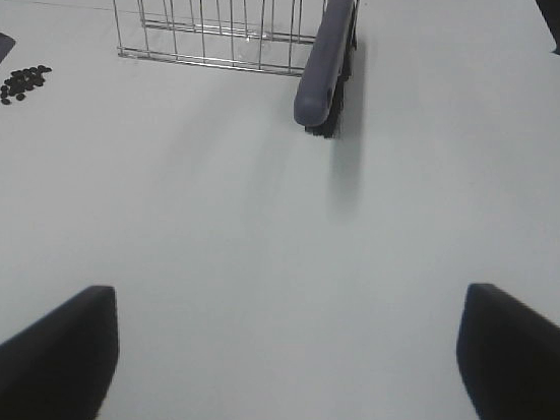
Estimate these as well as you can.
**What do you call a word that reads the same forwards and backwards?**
It's called a palindrome.

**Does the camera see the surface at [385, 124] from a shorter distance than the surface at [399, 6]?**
Yes

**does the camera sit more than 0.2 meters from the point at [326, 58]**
Yes

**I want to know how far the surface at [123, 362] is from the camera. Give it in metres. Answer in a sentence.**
The distance between the lens and the surface at [123, 362] is 0.110 meters.

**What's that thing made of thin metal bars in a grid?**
A wire rack or basket

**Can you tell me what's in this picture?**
A pale, smooth surface has a metal wire rack and a long dark object with a rounded end near the top, a cluster of small dark pieces at the left, and dark gripper fingertips at the lower corners.

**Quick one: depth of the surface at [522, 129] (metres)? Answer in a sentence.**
The camera is separated from the surface at [522, 129] by 0.588 meters.

